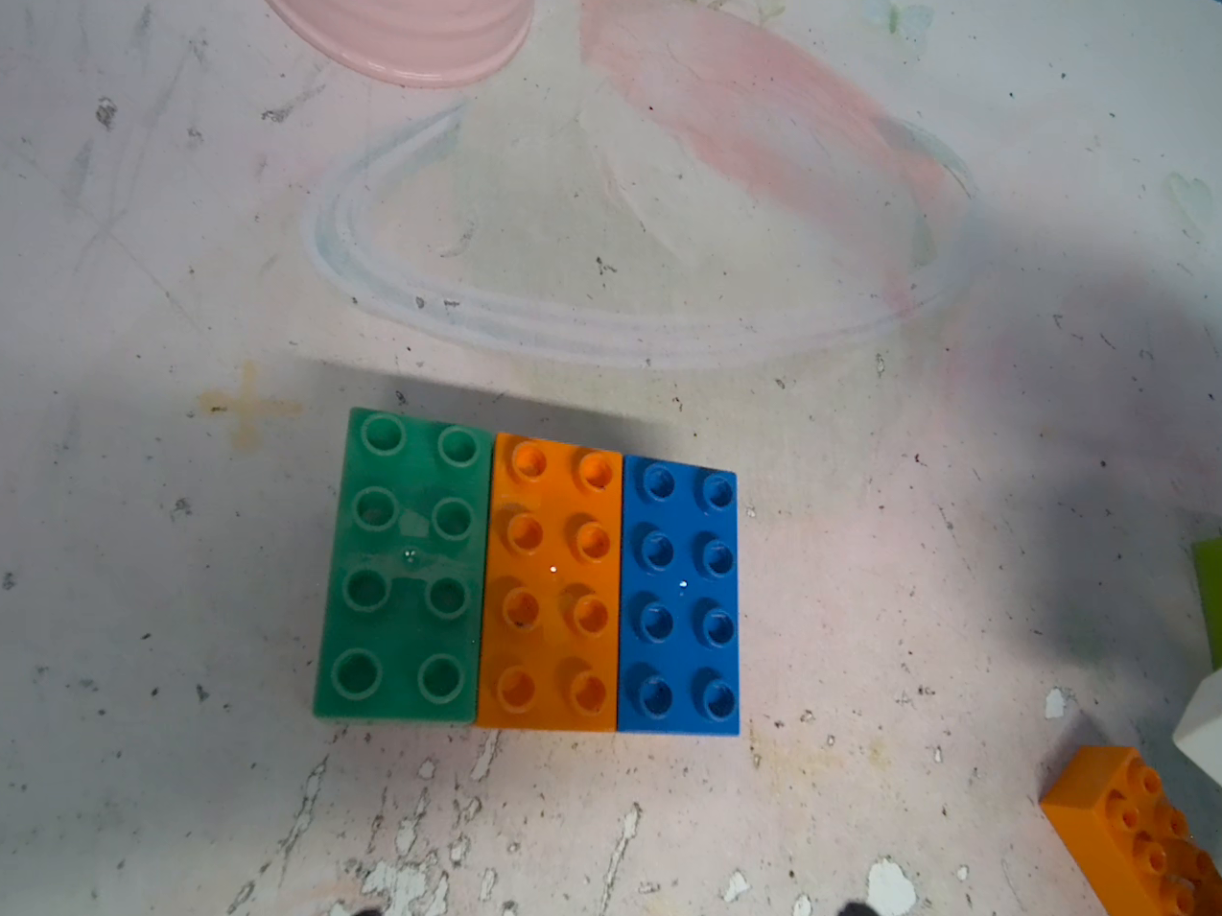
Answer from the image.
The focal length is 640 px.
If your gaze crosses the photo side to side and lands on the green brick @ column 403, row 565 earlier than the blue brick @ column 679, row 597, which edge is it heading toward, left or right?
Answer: right
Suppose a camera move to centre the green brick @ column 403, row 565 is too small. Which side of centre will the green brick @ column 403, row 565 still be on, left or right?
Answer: left
